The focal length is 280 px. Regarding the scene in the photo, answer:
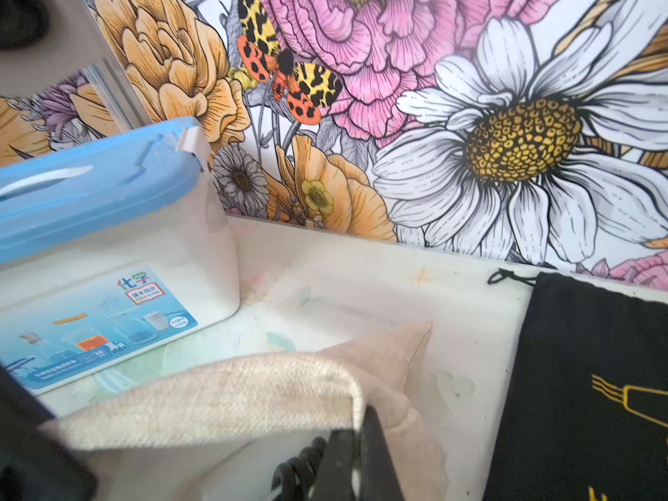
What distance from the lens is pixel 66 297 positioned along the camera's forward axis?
0.885 ft

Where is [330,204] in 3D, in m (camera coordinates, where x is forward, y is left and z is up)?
(0.445, 0.003, 0.065)

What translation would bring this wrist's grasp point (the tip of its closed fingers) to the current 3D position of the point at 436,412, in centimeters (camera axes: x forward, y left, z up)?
(13.6, -8.0, -7.5)

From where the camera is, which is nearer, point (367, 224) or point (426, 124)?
point (426, 124)

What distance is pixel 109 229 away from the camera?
0.245 m

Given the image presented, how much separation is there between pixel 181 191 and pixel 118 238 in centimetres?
6.3

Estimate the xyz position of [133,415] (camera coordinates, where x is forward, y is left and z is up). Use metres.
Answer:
(0.087, 0.060, -0.046)

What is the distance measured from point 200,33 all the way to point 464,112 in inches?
13.54

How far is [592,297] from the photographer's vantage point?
0.257 meters

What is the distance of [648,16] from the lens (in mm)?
195

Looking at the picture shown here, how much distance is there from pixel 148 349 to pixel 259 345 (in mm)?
135

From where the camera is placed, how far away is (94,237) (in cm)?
24.5

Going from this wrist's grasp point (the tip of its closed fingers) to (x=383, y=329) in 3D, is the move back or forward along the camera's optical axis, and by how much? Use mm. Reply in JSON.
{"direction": "forward", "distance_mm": 208}

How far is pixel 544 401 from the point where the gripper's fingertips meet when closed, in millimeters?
210

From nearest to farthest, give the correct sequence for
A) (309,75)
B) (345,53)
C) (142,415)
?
(142,415) < (345,53) < (309,75)

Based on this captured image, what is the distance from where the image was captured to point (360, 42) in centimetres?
29.8

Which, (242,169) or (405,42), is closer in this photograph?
(405,42)

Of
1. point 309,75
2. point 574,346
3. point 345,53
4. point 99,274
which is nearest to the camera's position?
point 574,346

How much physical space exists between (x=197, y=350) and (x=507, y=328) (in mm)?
344

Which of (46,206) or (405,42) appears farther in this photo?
(405,42)

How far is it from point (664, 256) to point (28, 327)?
0.628 m

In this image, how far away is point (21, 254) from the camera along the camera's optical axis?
0.229 meters

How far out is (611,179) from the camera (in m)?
0.258

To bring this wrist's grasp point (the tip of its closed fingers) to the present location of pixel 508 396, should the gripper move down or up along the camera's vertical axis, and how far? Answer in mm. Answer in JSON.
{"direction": "down", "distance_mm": 60}

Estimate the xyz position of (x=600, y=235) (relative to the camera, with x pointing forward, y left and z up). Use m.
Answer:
(0.290, -0.295, 0.016)

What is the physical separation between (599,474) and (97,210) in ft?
1.340

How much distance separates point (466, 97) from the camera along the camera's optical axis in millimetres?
279
